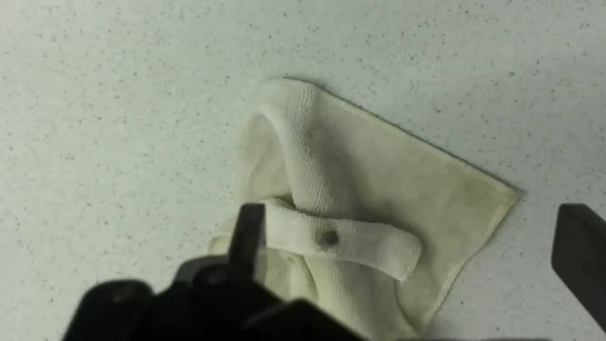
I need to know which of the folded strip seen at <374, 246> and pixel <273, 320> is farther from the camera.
the folded strip seen at <374, 246>
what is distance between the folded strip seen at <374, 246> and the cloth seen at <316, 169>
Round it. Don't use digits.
six centimetres
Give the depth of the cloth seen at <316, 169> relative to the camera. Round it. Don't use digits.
thirty-two centimetres
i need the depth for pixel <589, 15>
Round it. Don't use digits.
thirty-one centimetres
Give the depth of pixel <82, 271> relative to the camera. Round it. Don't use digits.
thirty-nine centimetres
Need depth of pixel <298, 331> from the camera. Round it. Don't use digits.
nine centimetres
